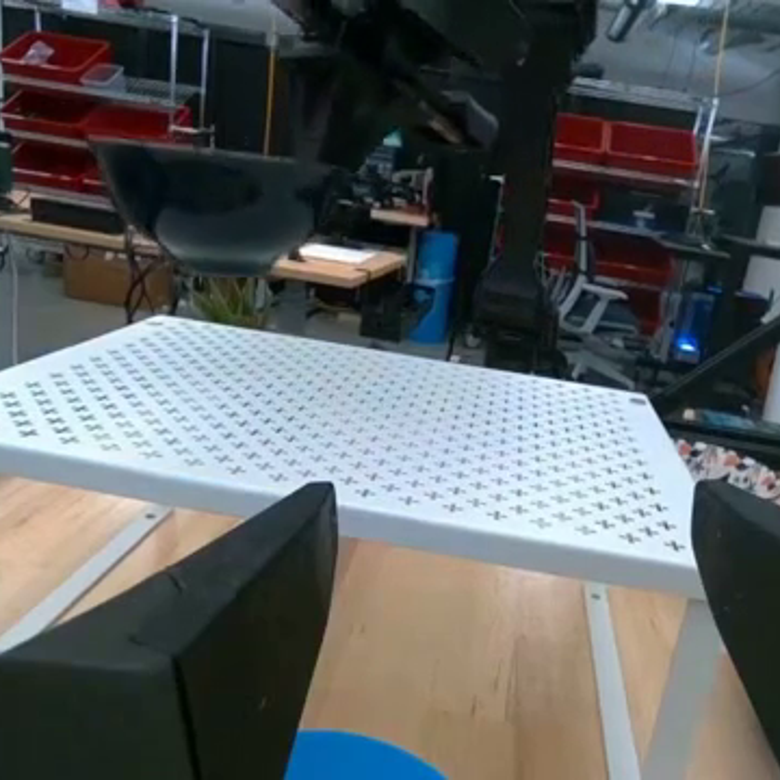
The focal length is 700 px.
1. Would you say the white perforated board near (512, 469) is less than 18 in from the gripper's fingertips?
Yep.
